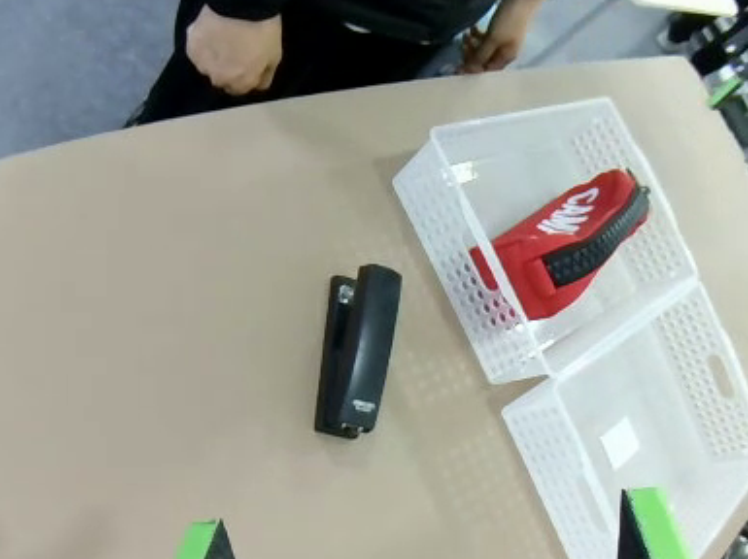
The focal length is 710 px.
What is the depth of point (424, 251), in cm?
58.1
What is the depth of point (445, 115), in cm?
64.6
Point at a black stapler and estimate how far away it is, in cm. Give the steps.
Location: (362, 313)
Opposite edges: (348, 438), (367, 264)
Apparent span = √((367 - 348)² + (438 - 264)²) = 175 px
True span ≈ 11.8 cm
Depth = focal length · true span / apparent span = 710 · 11.8 / 175 = 47.9 cm
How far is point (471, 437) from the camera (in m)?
0.55
